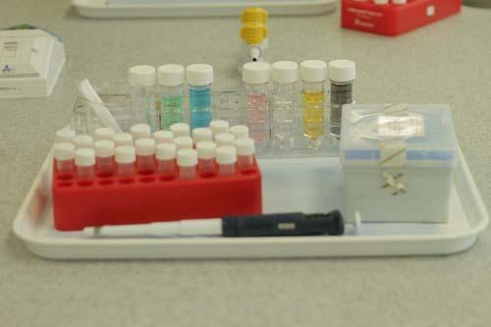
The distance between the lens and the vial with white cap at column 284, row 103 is 52 in.
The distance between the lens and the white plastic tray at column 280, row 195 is 48 in.
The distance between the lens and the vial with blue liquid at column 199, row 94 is 51 in.
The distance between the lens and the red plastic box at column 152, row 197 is 46 in.
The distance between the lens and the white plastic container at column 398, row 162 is 45 in.
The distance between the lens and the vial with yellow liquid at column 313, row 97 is 51 in.
